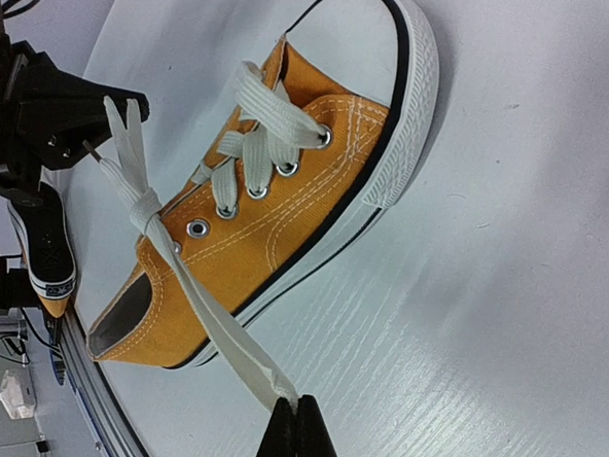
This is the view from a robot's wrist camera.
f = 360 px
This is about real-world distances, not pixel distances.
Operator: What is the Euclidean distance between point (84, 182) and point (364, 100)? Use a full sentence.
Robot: Measured point to point, point (84, 182) and point (364, 100) are 418 millimetres apart.
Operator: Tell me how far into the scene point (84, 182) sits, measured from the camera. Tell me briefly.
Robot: Point (84, 182) has a depth from the camera of 401 millimetres.
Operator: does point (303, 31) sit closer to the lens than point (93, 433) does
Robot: Yes.
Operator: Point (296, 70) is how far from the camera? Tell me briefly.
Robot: The range from the camera to point (296, 70) is 133 millimetres.
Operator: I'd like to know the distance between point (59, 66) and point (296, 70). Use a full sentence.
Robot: The actual distance between point (59, 66) and point (296, 70) is close to 567 millimetres.
